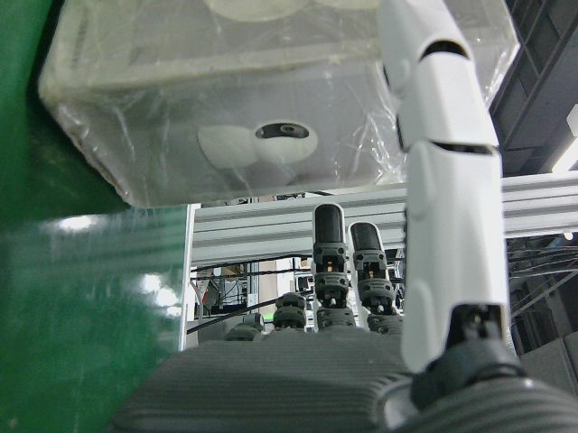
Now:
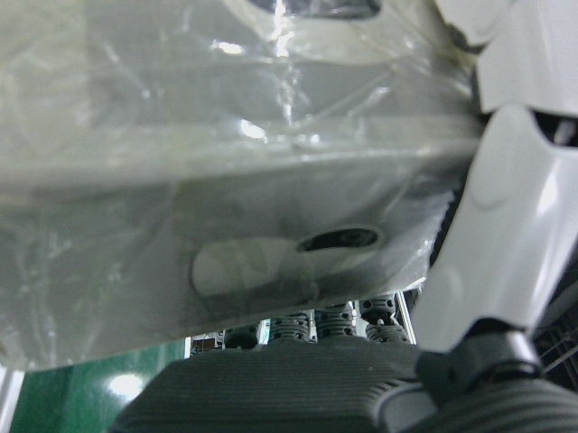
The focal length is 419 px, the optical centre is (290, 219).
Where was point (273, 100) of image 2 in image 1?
out of view
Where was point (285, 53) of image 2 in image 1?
out of view
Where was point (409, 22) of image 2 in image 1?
out of view
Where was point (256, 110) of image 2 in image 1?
out of view
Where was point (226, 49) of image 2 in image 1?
out of view
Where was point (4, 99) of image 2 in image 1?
out of view
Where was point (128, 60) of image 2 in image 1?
out of view
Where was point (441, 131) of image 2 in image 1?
out of view
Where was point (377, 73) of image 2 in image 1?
out of view
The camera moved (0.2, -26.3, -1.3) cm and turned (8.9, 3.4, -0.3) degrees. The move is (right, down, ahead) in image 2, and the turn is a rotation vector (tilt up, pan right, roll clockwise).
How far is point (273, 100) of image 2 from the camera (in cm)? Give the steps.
Match in image 1: out of view, so can't triangulate
Depth ≈ 15.8 cm
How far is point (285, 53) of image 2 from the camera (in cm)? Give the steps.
Match in image 1: out of view, so can't triangulate
Depth ≈ 16.8 cm
